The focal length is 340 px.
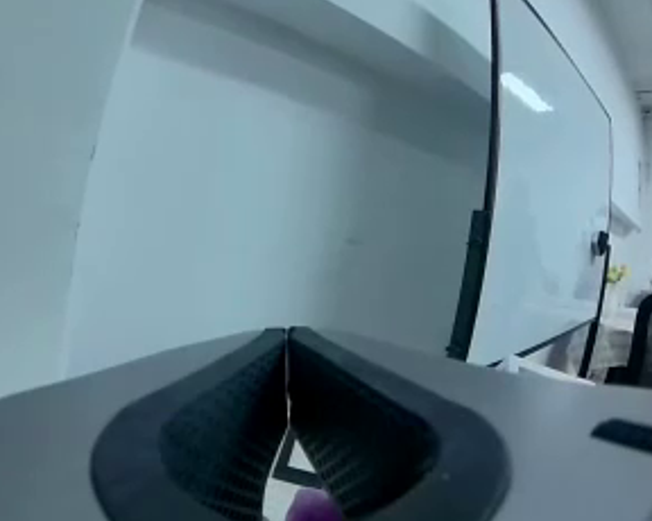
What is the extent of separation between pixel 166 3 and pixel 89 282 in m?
0.520

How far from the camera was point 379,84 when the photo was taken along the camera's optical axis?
0.780 meters

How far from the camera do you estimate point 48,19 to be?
0.812 feet

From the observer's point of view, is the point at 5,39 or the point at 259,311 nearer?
the point at 5,39

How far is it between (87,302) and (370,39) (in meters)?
0.746

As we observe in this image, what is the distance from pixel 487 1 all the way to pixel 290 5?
726 millimetres

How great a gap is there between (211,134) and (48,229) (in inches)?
13.56

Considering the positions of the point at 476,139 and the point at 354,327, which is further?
the point at 476,139

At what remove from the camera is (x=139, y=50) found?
0.454 m

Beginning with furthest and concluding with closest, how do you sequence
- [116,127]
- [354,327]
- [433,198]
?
1. [433,198]
2. [354,327]
3. [116,127]

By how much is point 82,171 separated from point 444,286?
1.030m

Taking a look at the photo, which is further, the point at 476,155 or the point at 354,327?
the point at 476,155

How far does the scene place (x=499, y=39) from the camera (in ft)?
1.913

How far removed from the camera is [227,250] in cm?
64.6

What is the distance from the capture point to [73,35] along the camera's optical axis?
0.270 meters

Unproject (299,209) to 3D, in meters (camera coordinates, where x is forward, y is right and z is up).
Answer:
(0.721, -0.055, 0.107)

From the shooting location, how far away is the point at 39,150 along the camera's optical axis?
0.945ft

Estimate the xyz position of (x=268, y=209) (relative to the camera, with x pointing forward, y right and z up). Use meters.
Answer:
(0.677, -0.116, 0.100)

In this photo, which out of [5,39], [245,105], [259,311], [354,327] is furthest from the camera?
[354,327]

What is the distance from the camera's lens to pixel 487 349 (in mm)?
707

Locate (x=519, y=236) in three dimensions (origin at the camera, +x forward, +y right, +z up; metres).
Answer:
(0.719, 0.425, 0.036)

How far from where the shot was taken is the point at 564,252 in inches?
37.36

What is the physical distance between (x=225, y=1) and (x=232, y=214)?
422 millimetres
